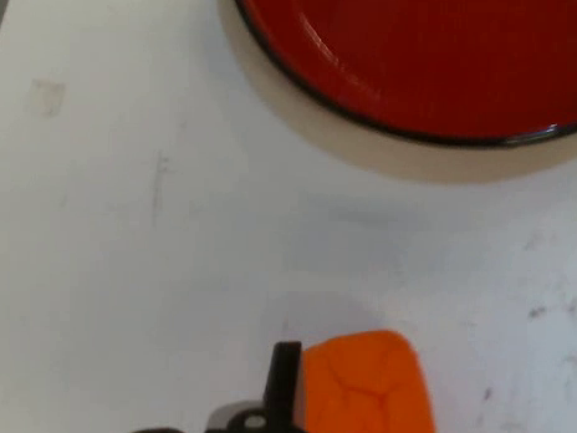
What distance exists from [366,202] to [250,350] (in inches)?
3.37

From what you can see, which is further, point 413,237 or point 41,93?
point 41,93

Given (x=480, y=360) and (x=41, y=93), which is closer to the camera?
(x=480, y=360)

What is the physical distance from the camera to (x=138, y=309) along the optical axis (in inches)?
13.53

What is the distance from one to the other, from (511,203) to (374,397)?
12.5 cm

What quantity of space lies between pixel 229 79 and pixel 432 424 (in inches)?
7.78

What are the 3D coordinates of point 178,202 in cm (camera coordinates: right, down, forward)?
(-5.2, -0.7, 35.8)

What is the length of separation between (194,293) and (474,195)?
13.5cm

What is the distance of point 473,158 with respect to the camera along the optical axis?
1.142ft

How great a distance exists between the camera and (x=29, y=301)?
0.35 m

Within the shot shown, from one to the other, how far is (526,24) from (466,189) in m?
0.09

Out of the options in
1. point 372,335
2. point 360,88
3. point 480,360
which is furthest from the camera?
point 360,88

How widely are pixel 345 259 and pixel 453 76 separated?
103 mm

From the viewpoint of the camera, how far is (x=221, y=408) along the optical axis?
0.32 metres

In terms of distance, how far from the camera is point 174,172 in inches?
14.30

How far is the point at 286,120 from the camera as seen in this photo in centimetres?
36.5

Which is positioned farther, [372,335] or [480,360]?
[480,360]

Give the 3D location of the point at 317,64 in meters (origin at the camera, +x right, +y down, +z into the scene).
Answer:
(0.014, -0.073, 0.361)

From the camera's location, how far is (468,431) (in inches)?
12.11

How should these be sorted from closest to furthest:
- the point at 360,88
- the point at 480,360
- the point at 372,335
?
the point at 372,335 → the point at 480,360 → the point at 360,88

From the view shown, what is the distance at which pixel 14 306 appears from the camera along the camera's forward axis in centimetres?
35.1

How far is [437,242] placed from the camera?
1.101 ft

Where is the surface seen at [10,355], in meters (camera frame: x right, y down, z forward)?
(-0.124, 0.062, 0.344)
